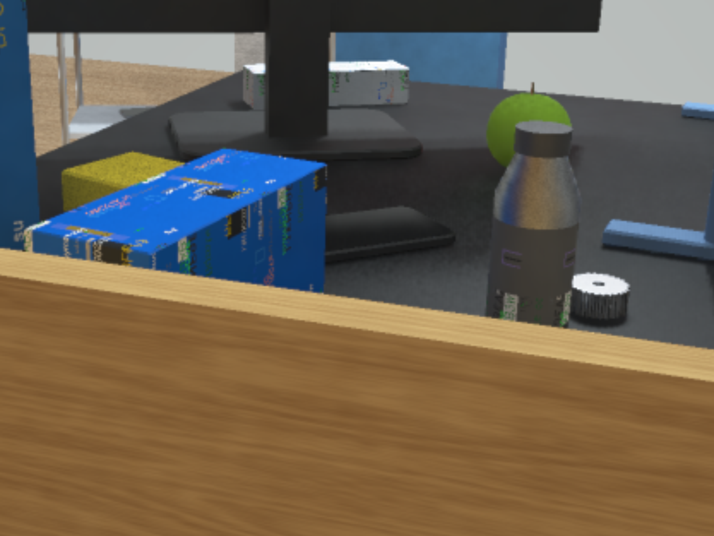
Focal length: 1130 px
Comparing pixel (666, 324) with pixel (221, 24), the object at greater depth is pixel (221, 24).
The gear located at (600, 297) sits 66.7 centimetres from the camera.
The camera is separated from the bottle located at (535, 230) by 59.2 centimetres.
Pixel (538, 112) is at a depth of 94.0 centimetres.
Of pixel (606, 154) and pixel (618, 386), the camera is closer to pixel (618, 386).
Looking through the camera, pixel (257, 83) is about 117.4 centimetres away.
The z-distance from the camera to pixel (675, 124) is 118.5 centimetres.
